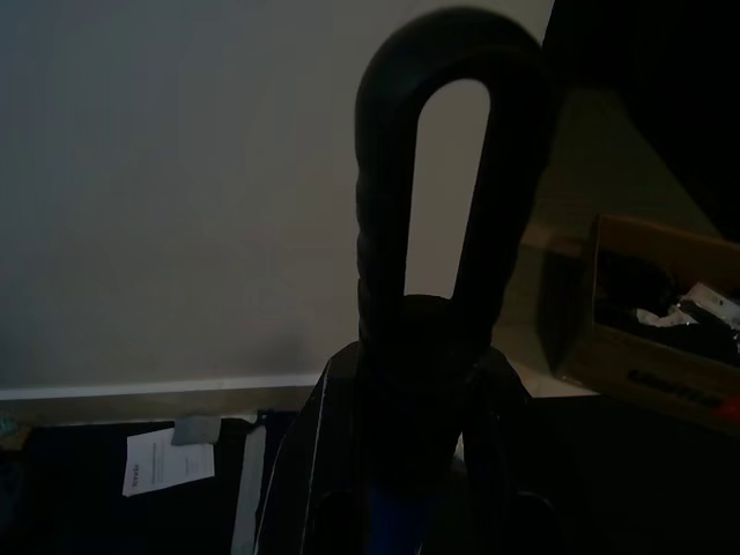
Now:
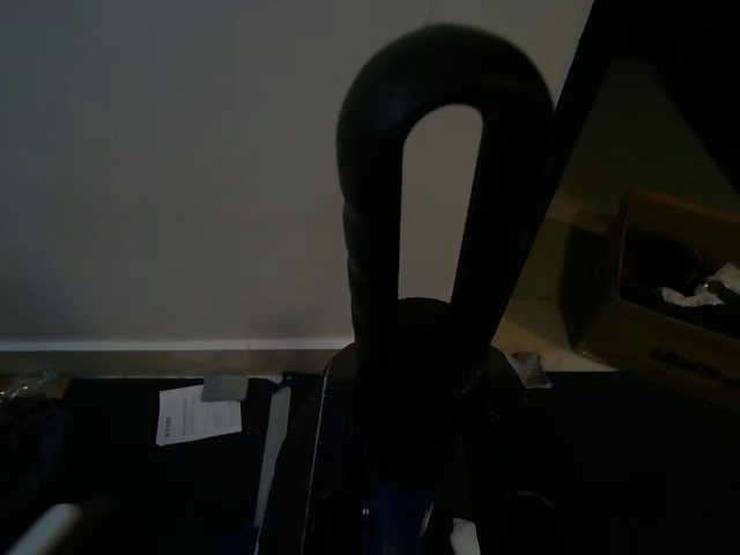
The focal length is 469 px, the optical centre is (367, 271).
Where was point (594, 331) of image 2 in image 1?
[573, 355]
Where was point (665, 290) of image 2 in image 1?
[639, 311]
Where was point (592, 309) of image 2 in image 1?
[569, 333]
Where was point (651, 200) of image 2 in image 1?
[620, 223]
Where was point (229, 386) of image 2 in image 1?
[201, 428]
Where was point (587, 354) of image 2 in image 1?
[567, 378]
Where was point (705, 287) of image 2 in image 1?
[678, 306]
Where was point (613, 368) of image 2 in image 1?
[593, 391]
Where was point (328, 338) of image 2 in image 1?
[303, 373]
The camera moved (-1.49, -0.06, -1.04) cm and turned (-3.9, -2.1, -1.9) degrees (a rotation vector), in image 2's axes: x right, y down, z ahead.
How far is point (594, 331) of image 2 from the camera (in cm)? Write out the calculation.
Same point in image 1: (573, 355)
Lens distortion: small
Corrected for the turn = (573, 355) rotated by (3.9, 2.1, 1.9) degrees = (589, 331)
Parallax in x = 589 - 594 = -5 px, too small to triangulate
Depth ≈ 82.1 cm
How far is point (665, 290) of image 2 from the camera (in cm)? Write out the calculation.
Same point in image 1: (639, 311)
Lens distortion: small
Corrected for the turn = (639, 311) rotated by (3.9, 2.1, 1.9) degrees = (660, 289)
Parallax in x = 660 - 665 = -5 px, too small to triangulate
Depth ≈ 83.4 cm
